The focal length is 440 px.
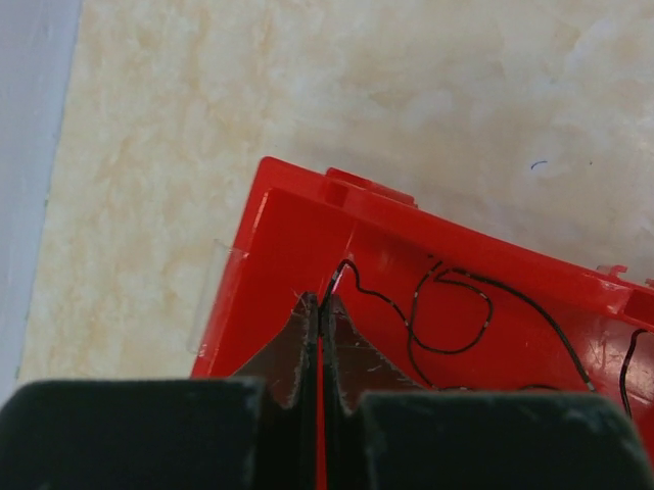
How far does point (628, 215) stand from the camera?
0.171 meters

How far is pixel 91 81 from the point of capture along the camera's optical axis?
0.330 m

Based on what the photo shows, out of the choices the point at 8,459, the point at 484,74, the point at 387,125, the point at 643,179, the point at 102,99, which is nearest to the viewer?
the point at 8,459

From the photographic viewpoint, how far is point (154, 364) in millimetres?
299

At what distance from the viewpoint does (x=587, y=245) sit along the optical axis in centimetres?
17.8

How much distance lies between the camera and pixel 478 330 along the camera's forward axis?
19.7 cm

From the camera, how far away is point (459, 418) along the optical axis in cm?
4.0

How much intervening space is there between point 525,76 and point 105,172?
283 mm

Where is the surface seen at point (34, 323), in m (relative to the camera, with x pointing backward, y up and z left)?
(-0.370, -0.067, 0.250)

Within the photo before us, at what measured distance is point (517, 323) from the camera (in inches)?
7.44

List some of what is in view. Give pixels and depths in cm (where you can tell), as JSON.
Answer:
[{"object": "thin black cable", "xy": [449, 352]}, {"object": "red bin", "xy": [495, 246], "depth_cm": 12.3}]

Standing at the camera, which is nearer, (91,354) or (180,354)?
(180,354)

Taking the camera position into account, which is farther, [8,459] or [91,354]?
[91,354]

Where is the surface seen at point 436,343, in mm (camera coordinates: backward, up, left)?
(-205, -46, -51)

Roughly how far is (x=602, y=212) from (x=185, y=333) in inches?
9.46

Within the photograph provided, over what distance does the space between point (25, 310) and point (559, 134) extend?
427 mm

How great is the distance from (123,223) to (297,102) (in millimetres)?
161

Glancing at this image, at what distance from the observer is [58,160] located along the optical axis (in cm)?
35.2
